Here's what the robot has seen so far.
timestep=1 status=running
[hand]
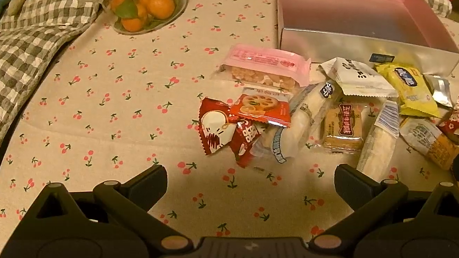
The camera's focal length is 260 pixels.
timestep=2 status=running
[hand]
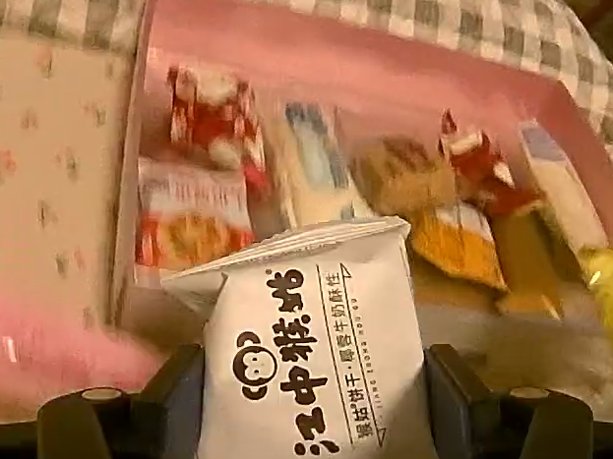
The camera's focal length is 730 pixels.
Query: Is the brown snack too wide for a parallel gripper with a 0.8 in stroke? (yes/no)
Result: yes
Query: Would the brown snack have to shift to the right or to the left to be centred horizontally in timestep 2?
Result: left
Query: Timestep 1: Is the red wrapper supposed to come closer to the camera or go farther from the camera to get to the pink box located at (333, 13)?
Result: farther
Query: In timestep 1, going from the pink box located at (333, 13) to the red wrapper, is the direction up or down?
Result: down
